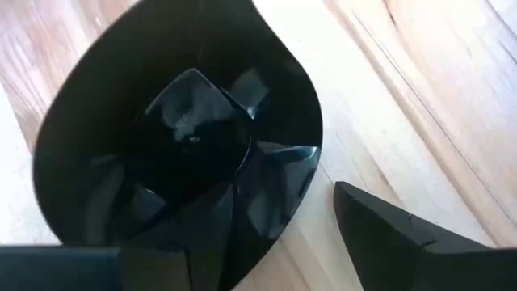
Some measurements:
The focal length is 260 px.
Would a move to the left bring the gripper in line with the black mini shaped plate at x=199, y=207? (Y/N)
Y
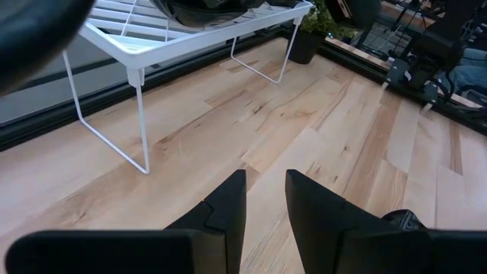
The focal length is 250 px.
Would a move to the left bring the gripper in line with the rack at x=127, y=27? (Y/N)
Y
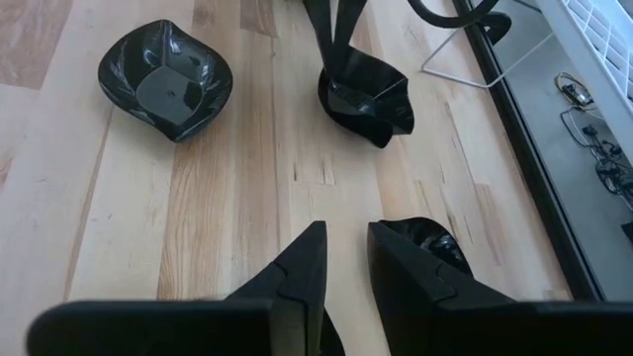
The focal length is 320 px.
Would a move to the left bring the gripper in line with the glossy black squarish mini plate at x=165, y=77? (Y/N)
Y
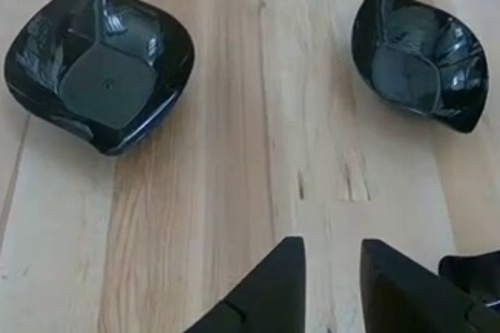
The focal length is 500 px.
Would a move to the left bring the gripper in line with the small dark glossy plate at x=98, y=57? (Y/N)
Y
